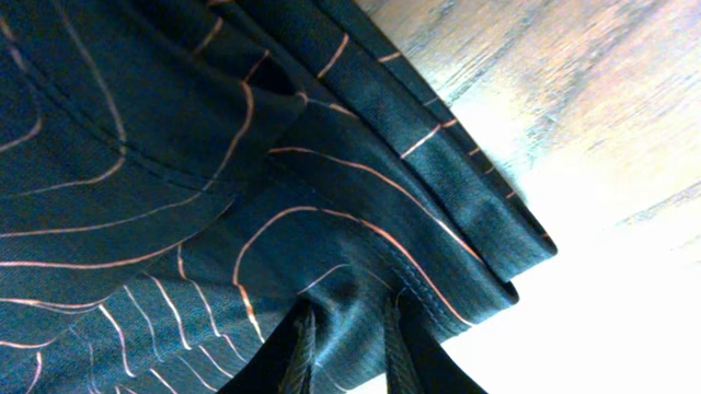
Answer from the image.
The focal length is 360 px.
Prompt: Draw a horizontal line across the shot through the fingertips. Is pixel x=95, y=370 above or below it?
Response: below

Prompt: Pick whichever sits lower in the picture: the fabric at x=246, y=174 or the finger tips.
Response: the finger tips

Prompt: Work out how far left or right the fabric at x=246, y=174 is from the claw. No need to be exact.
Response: left: 2 centimeters

